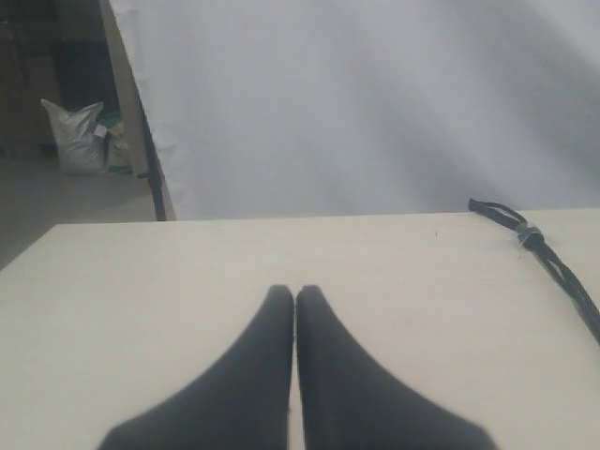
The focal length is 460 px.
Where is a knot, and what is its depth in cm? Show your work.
Pixel: (530, 236)
Edge pixels: (521, 244), (537, 227)
Apparent size = sqrt((537 - 521)^2 + (244 - 227)^2) = 23 px
Physical size: about 3.0 cm
Distance from the camera = focal length * physical size / apparent size = 460 * 3.0 / 23 = 60.0 cm
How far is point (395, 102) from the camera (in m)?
0.92
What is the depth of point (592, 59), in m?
0.88
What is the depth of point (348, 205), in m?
1.00
